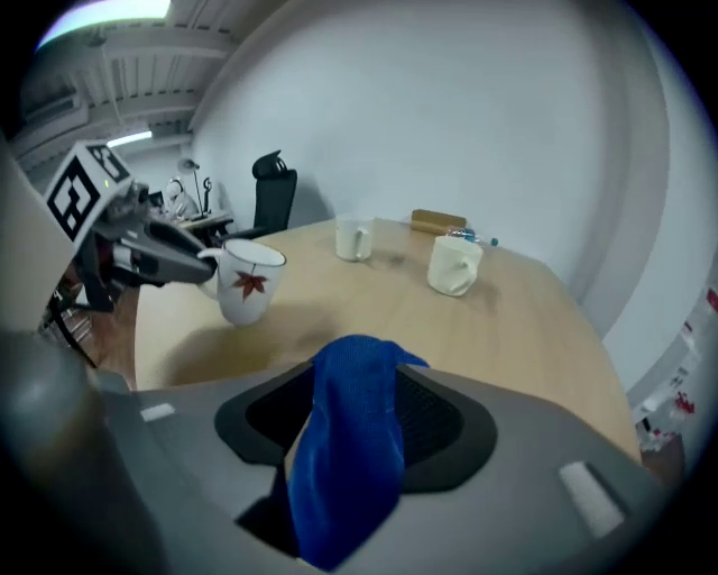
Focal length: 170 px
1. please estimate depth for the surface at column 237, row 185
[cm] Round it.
I'd say 158 cm.
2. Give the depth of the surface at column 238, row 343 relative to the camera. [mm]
It's 177 mm away.
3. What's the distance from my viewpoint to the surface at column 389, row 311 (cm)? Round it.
The camera is 24 cm from the surface at column 389, row 311.
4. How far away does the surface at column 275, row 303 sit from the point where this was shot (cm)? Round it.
25 cm.
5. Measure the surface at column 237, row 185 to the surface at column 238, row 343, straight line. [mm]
Roughly 2240 mm.
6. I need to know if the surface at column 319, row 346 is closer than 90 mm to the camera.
nope
